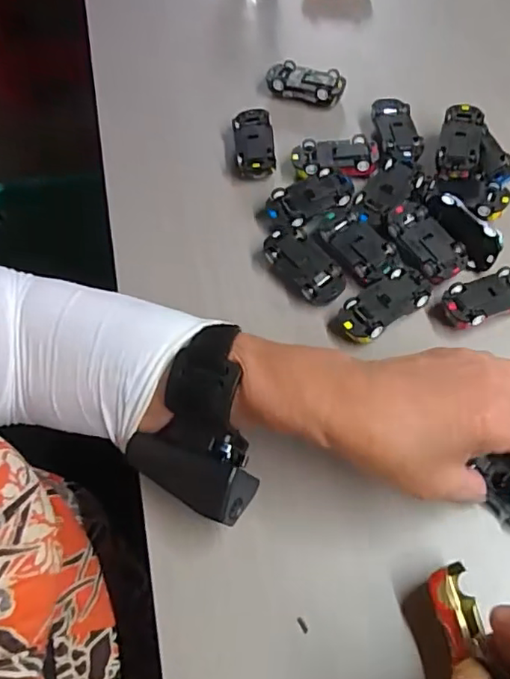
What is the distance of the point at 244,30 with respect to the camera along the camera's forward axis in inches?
21.17

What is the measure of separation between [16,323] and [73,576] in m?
0.15

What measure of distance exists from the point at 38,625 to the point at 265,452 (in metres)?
0.13

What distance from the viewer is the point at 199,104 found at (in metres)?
0.50

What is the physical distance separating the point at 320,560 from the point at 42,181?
803 mm

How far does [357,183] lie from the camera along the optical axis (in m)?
0.43

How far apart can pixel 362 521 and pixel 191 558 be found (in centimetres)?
9.6

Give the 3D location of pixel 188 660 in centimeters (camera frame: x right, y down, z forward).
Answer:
(-3.0, 16.5, 29.3)

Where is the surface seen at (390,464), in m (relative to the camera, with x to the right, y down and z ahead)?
(0.067, 0.061, 0.262)

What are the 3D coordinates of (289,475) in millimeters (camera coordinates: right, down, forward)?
(24, 80, 327)

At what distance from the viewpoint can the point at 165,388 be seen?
0.992 ft

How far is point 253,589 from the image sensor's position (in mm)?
309

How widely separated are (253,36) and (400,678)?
0.52 m

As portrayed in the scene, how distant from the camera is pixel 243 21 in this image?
1.784ft

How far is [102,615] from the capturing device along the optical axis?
1.169 feet

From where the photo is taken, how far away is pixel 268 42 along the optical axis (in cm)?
51.9

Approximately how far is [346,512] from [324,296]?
0.14m

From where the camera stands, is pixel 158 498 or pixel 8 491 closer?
pixel 8 491

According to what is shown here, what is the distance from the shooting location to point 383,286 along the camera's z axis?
374mm
